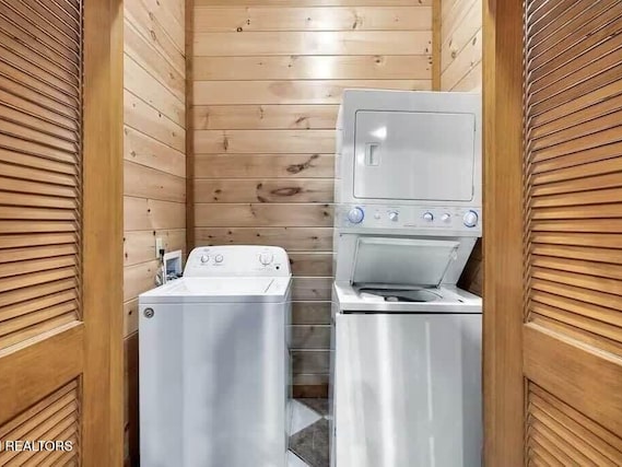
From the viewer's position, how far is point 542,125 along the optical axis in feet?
2.96

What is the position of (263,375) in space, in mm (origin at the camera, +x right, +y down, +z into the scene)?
(-212, 645, 1567)

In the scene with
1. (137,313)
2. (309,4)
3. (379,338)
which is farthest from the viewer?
(309,4)

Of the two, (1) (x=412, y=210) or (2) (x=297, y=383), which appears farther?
(2) (x=297, y=383)

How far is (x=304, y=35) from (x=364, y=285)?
1.76 meters

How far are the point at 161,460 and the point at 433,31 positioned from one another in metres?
2.93

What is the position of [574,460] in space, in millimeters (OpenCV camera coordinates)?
(619, 534, 788)

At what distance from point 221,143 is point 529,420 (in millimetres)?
2232

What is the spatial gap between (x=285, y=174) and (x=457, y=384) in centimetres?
163

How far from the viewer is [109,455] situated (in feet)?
3.64

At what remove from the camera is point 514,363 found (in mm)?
1004

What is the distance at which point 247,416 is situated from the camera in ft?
5.14

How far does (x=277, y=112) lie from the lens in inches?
94.3

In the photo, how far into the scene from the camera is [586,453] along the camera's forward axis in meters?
0.75

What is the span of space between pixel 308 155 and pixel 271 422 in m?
1.63

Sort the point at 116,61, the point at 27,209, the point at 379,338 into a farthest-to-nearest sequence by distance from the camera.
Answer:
the point at 379,338 → the point at 116,61 → the point at 27,209

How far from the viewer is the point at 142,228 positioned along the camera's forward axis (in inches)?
70.9

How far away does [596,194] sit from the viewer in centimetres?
73

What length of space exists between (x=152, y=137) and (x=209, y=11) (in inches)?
44.3

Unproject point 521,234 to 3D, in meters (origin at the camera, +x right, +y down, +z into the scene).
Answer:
(0.62, 0.00, 0.98)

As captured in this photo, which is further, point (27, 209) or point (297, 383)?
point (297, 383)

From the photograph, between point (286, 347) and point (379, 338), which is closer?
point (379, 338)

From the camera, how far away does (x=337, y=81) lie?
7.77ft
